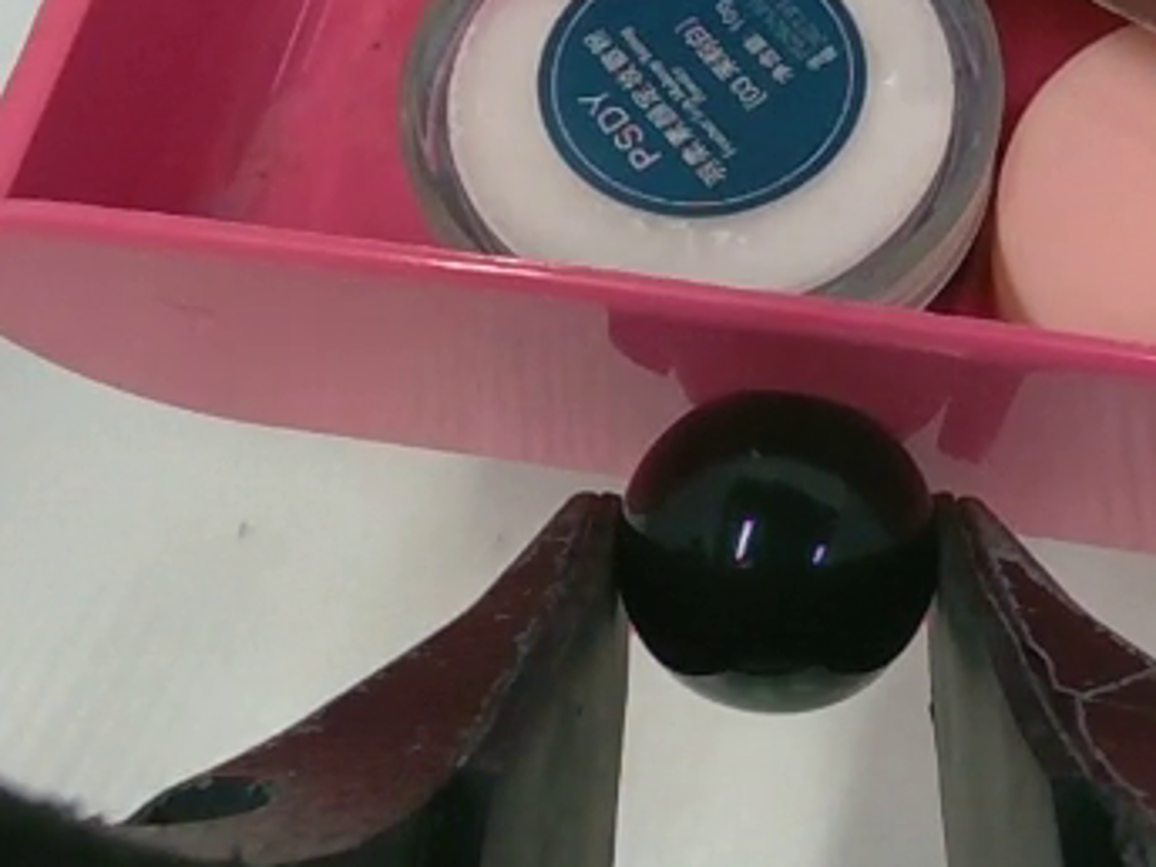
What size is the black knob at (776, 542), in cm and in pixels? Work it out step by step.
Actual size ≈ 2.8 cm
Endpoints: (776, 394), (776, 710)
Size in the image = 710 - 394 = 316 px
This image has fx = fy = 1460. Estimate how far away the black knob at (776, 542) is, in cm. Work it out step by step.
Depth = focal length · actual size / size in the image = 1460 · 2.8 / 316 = 12.9 cm
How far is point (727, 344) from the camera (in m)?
0.131
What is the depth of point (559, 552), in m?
0.123
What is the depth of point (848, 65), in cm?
15.2
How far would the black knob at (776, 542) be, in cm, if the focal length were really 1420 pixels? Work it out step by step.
Depth = focal length · actual size / size in the image = 1420 · 2.8 / 316 = 12.6 cm
